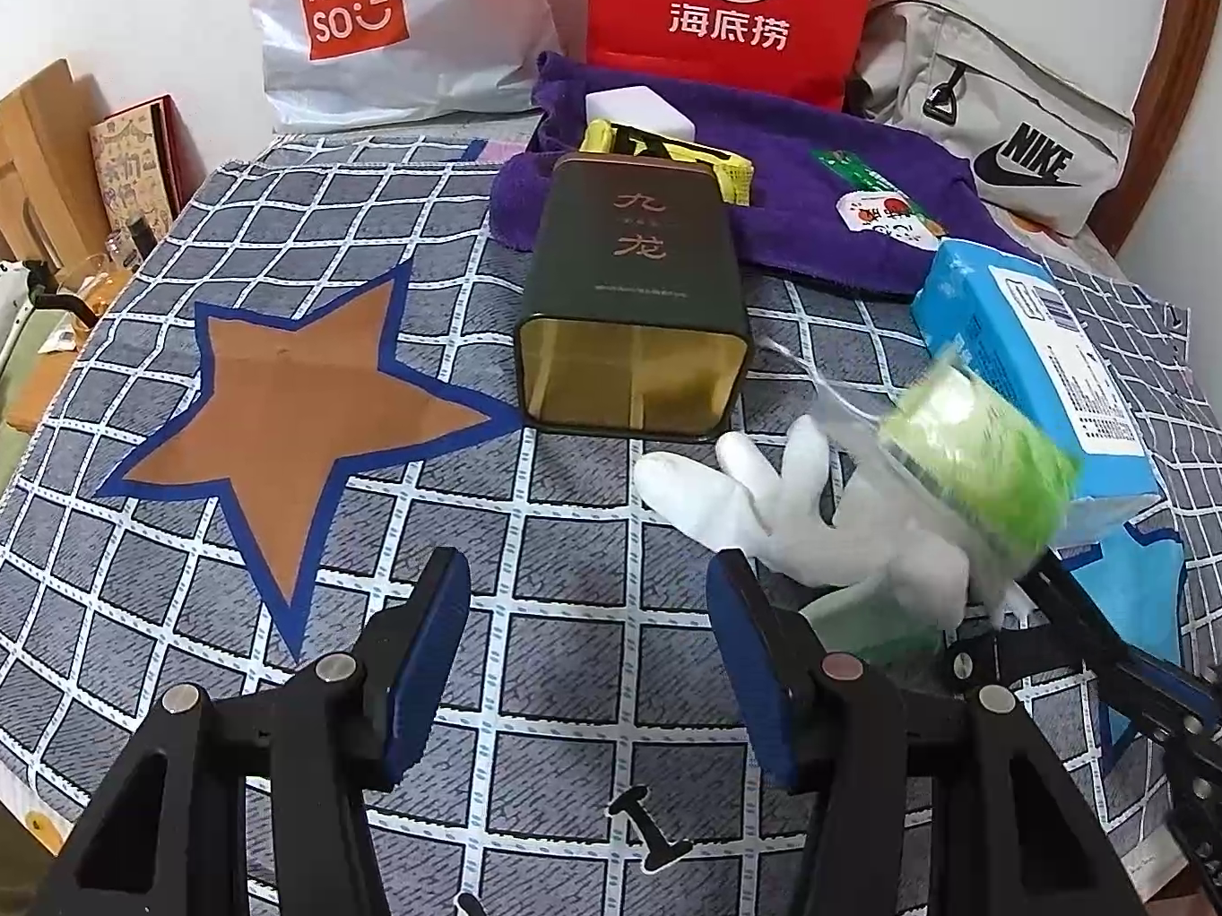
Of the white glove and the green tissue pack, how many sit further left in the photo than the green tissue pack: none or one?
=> one
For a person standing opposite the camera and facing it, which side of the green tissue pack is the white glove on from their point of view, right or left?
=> right
